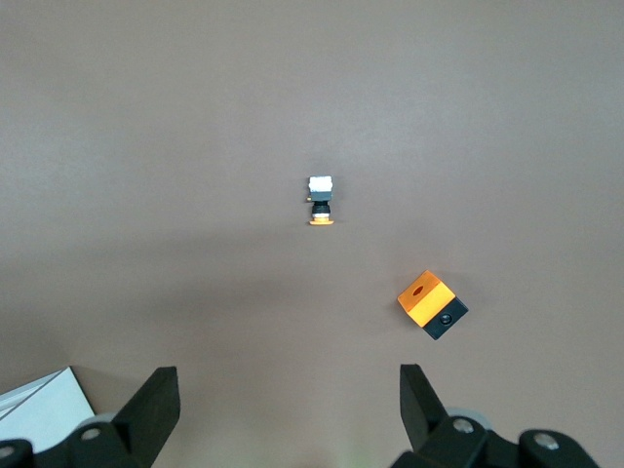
real distance the spot at pixel 466,252 to the spot at pixel 99,353 (centimetres): 65.9
the spot at pixel 48,108 distance from lens (centimetres): 59.5
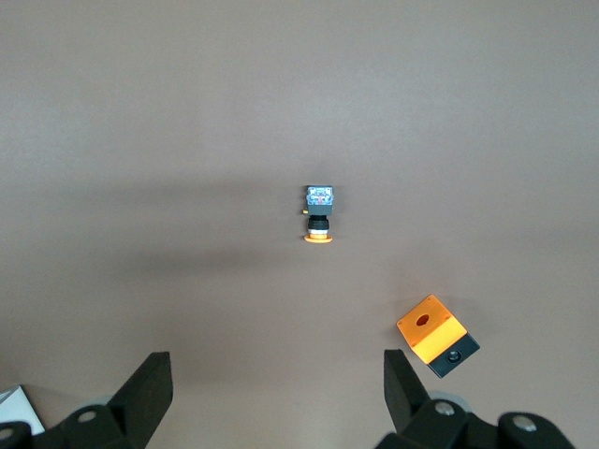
real distance the spot at pixel 525,225 to the spot at pixel 328,252 (centimetres): 29.2
the spot at pixel 386,180 distance from lens (centimetres): 50.6
